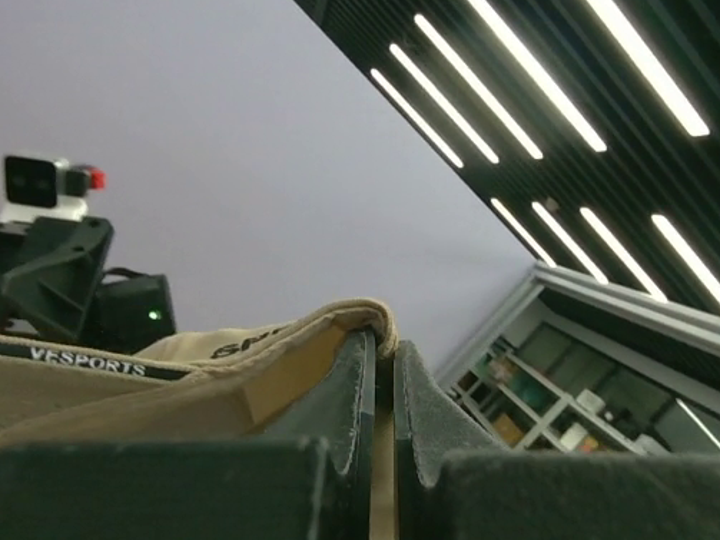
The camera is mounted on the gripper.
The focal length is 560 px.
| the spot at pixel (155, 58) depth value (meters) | 0.8 |
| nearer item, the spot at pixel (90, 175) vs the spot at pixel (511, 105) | spot at pixel (90, 175) |
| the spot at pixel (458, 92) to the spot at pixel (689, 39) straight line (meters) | 1.9 |
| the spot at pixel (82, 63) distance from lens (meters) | 0.8 |
